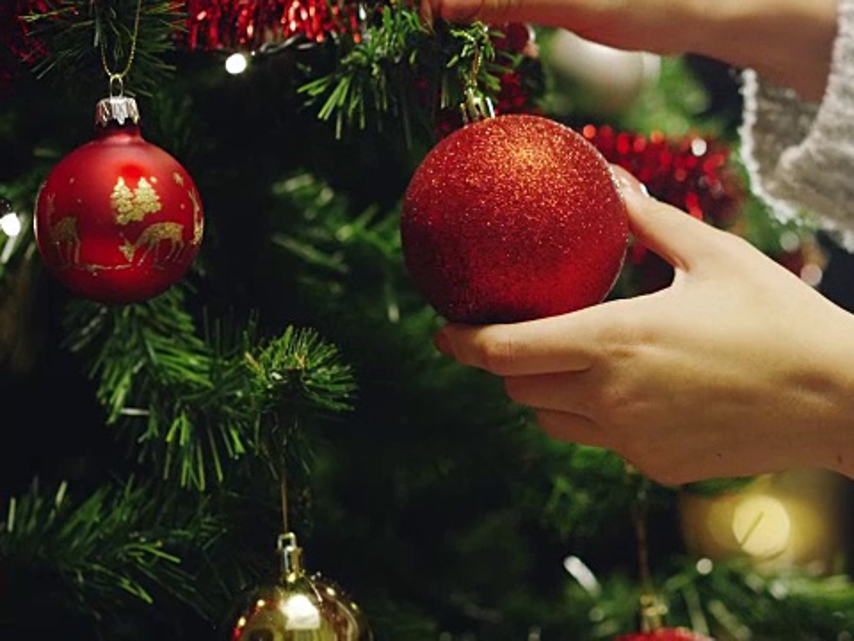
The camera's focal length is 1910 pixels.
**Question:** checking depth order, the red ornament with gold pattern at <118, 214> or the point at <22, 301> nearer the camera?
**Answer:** red ornament with gold pattern at <118, 214>

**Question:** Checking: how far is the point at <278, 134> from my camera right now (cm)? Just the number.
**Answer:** 85.5

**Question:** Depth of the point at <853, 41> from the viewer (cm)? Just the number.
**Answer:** 86.8

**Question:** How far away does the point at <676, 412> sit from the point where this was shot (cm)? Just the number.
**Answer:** 75.7

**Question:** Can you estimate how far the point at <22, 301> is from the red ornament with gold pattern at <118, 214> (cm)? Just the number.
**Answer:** 18.3

